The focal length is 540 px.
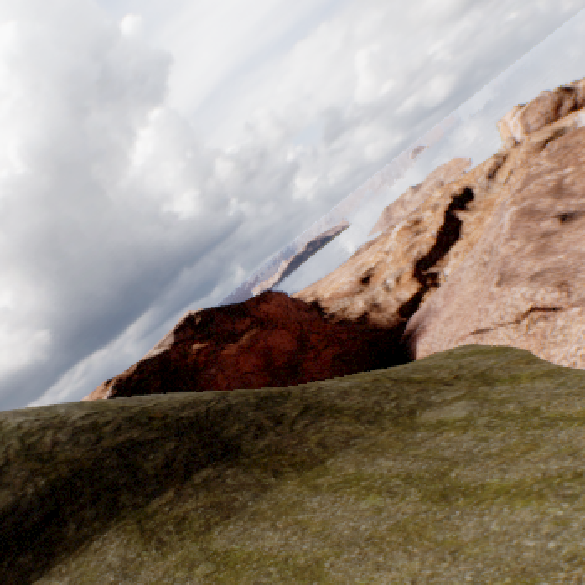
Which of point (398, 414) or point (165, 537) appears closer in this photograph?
point (165, 537)

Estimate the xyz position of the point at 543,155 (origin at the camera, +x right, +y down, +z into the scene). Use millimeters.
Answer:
(14281, -7588, 35894)

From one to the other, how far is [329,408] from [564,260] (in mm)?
10180

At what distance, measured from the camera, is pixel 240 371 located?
93.7 ft

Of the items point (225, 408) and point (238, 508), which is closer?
point (238, 508)

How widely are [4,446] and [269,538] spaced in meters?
9.13

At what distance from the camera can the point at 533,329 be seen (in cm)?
1765

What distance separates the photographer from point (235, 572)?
821cm

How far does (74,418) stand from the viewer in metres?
15.2

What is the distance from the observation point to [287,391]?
16.9 meters

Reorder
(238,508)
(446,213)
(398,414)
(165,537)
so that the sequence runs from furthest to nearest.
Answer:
(446,213)
(398,414)
(238,508)
(165,537)

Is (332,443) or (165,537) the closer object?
(165,537)

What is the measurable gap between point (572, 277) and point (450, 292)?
14.9 metres

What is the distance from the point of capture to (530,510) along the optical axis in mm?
7329

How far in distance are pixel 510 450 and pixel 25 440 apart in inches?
479

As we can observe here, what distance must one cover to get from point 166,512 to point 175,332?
19463 mm

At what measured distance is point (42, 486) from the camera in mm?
11860

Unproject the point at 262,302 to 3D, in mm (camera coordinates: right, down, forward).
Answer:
(-2089, 827, 34208)

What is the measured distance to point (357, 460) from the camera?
11.7 meters

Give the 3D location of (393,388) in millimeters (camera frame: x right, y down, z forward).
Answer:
(2822, 2887, 16018)

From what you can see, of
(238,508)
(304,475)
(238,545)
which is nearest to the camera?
(238,545)

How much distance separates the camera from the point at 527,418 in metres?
11.5

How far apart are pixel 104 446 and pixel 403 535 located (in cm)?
854
